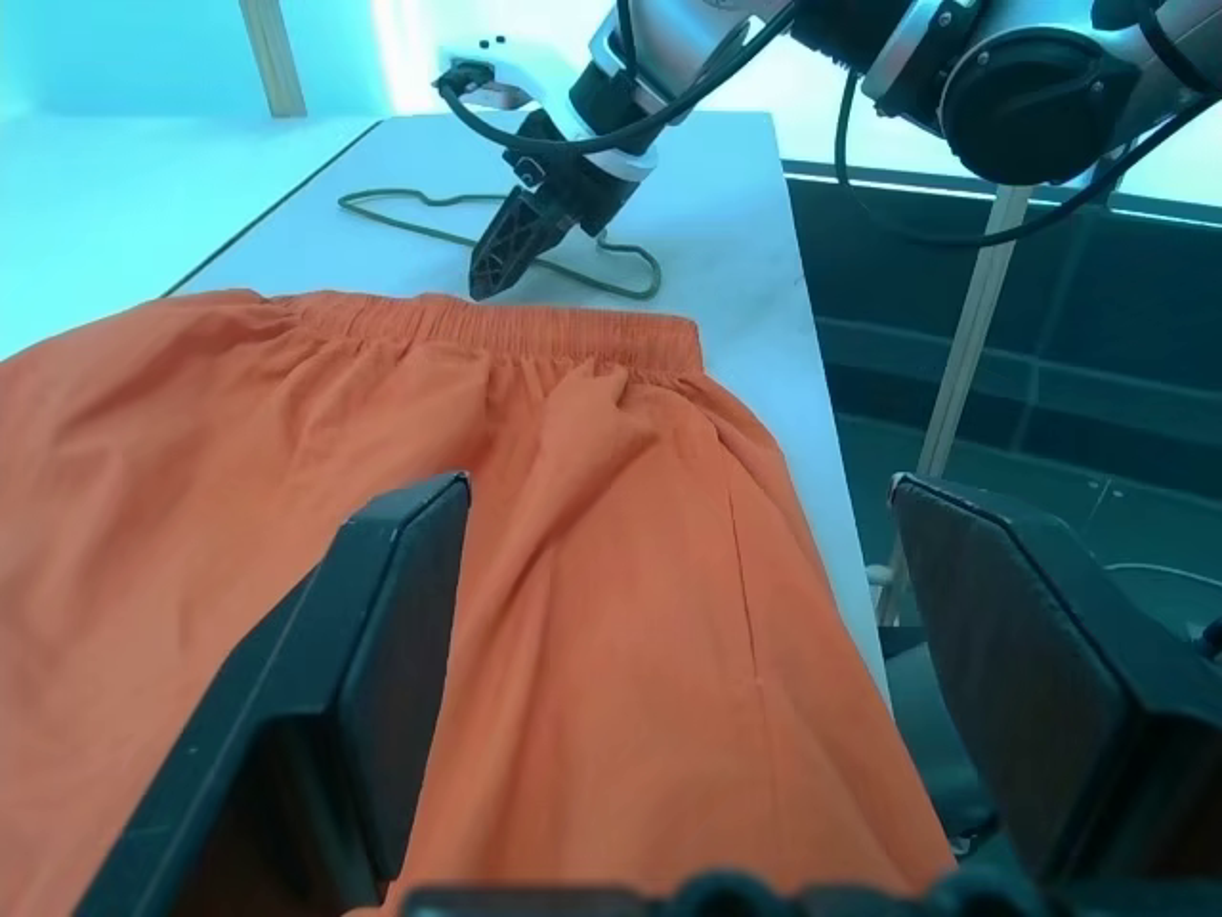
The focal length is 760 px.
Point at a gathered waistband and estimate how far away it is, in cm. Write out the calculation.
Position in the image: (545, 333)
Endpoints: (294, 309), (699, 347)
Apparent span = √((699 - 294)² + (347 - 309)²) = 407 px
Actual span ≈ 20.1 cm
Distance = focal length × actual span / apparent span = 760 × 20.1 / 407 = 37.5 cm
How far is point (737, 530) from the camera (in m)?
0.263
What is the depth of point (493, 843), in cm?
17.8
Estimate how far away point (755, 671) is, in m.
0.215
